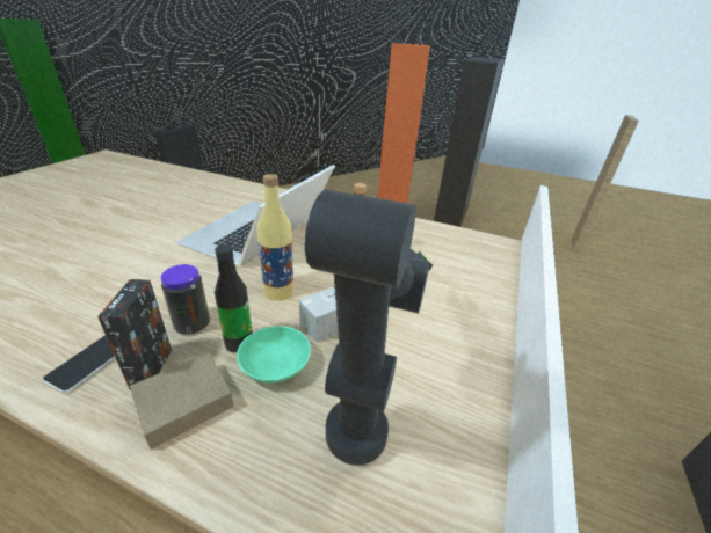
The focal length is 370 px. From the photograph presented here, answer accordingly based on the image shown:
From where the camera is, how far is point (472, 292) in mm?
966

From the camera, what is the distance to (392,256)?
11.91 inches

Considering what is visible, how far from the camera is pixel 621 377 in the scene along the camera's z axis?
73.39 inches

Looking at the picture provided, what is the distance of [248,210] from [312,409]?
2.724ft

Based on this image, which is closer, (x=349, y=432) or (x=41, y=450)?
(x=349, y=432)

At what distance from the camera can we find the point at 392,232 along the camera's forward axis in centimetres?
30.1

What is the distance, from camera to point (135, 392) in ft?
2.01

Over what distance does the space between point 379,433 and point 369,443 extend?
0.02 m

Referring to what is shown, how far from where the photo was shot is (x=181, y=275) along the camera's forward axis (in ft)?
2.40

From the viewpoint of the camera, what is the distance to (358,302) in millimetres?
368

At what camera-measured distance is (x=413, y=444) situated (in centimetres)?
60.6

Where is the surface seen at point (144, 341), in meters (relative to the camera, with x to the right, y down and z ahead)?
(-0.368, 0.130, 0.636)

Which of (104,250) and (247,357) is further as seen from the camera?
(104,250)

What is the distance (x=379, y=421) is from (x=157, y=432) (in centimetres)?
34.8

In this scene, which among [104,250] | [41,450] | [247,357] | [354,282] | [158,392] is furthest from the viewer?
[41,450]

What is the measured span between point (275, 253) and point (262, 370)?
0.26 m

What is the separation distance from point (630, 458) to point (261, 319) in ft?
5.36

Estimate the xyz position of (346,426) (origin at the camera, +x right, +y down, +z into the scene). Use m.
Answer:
(-0.014, 0.245, 0.560)

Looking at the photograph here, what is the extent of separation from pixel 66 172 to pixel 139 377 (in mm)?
1344

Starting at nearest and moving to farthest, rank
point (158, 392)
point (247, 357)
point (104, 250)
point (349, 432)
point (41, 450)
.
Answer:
point (349, 432) < point (158, 392) < point (247, 357) < point (104, 250) < point (41, 450)

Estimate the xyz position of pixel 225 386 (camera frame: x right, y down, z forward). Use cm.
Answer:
(-22.4, 20.7, 63.1)

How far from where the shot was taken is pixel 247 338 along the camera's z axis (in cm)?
73.1
